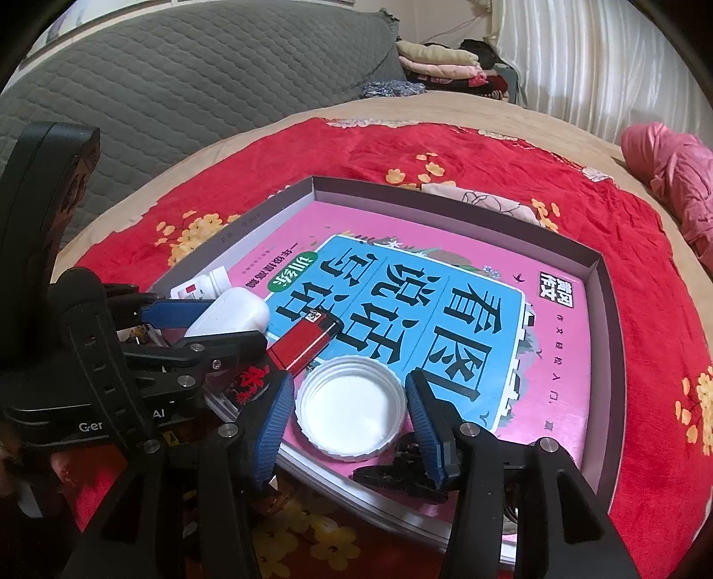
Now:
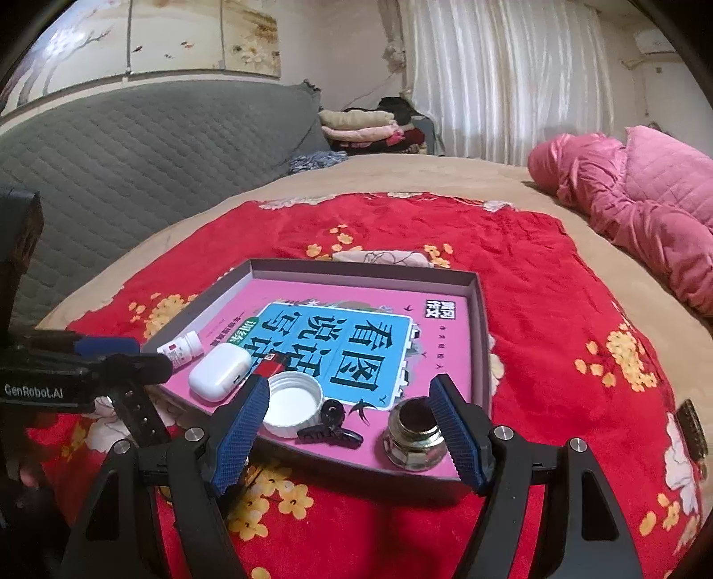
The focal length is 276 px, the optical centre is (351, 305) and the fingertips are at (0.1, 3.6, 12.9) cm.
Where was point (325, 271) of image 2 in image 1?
[412, 204]
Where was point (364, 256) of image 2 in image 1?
[462, 194]
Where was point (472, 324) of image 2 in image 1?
[592, 321]
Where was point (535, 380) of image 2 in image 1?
[640, 415]
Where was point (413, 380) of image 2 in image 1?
[525, 392]
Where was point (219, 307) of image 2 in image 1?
[264, 235]
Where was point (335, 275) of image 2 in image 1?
[425, 211]
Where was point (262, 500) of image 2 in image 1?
[288, 534]
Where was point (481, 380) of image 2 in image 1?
[608, 409]
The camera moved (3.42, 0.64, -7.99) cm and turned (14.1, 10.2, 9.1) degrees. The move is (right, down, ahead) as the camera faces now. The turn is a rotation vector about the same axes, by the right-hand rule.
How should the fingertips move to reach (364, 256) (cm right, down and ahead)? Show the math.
Match in image 1: (462, 194)
Lens distortion: too large to triangulate
Estimated depth ≈ 36.5 cm
Right of the camera = (x - centre x) * depth / focal length = (364 - 351) * 36.5 / 276 = 1.7 cm
Down from the camera = (y - centre y) * depth / focal length = (256 - 305) * 36.5 / 276 = -6.5 cm
From the fingertips = (right, down, depth) - fingertips = (1.7, -6.5, 36.5) - (0.1, 3.6, 12.9) = (1.6, -10.1, 23.6) cm
Would the fingertips close on that exact spot? no
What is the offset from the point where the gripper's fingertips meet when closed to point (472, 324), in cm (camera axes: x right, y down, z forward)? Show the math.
Match in image 1: (592, 321)
Lens distortion: too large to triangulate
Estimated depth ≈ 24.6 cm
Right of the camera ≈ 11.6 cm
Down from the camera ≈ 1.9 cm
From the fingertips = (right, down, depth) - fingertips = (11.6, 1.9, 24.6) - (0.1, 3.6, 12.9) = (11.5, -1.7, 11.7) cm
Would the fingertips close on that exact spot? no
